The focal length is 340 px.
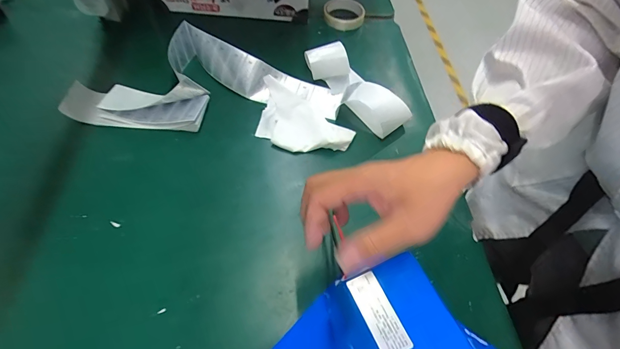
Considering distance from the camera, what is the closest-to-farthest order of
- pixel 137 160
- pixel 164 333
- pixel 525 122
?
pixel 525 122
pixel 164 333
pixel 137 160

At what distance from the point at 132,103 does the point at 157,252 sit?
0.251m

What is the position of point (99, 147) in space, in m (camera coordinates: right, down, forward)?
(-0.316, -0.040, 0.509)

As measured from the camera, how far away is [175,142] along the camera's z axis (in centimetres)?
53.2

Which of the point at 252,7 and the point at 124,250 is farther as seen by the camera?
the point at 252,7

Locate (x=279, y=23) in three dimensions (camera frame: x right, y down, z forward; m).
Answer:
(-0.063, -0.317, 0.714)

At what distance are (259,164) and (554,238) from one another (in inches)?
15.76

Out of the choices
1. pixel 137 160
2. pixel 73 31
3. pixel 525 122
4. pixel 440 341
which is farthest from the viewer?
pixel 73 31

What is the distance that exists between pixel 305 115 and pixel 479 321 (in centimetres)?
38.4

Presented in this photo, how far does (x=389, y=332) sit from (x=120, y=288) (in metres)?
0.316

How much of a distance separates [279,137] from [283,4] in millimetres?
320

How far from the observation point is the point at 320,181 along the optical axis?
1.028ft

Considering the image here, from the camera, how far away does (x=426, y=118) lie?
1.879 feet

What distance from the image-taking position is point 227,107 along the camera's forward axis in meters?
0.573

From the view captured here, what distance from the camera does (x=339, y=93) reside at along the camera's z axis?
60.8cm

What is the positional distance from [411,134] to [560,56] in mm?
278

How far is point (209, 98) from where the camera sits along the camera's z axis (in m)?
0.566

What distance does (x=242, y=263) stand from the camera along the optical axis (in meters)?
0.433

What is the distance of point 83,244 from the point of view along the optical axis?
430mm

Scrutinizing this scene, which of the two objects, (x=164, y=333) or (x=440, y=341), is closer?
(x=440, y=341)

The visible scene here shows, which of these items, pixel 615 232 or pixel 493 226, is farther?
pixel 493 226

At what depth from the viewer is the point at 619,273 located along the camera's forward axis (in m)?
0.343

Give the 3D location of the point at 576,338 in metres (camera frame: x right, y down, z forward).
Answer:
(0.337, 0.208, 0.431)
